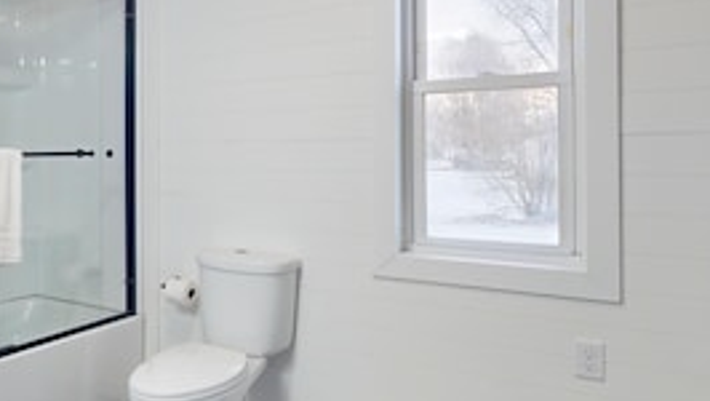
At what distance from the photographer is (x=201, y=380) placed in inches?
81.9

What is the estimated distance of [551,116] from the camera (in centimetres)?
244

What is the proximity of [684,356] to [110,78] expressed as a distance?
2.26 m

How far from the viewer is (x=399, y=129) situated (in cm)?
248

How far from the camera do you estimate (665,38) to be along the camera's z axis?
2.20 metres

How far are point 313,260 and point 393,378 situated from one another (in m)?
0.49

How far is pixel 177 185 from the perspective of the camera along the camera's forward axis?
2808 mm

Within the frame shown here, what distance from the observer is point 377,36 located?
98.5 inches

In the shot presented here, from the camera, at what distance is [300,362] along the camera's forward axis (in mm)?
2630

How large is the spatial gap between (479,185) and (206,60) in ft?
3.64

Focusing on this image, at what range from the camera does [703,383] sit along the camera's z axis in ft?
7.13

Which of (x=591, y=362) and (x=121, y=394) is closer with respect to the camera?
(x=591, y=362)

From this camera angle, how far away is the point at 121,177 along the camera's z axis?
2.91 meters

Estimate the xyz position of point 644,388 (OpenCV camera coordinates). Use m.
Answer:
(0.78, 0.54, 2.23)

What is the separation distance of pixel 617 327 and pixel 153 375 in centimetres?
135

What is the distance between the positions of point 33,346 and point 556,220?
1806 millimetres

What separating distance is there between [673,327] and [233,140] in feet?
4.99

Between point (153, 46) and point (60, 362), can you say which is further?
point (153, 46)

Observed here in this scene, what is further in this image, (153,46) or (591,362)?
(153,46)

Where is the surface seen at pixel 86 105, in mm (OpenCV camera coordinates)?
(-1149, -411, 2924)

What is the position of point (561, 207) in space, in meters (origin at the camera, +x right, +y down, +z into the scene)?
(0.60, 0.03, 2.42)
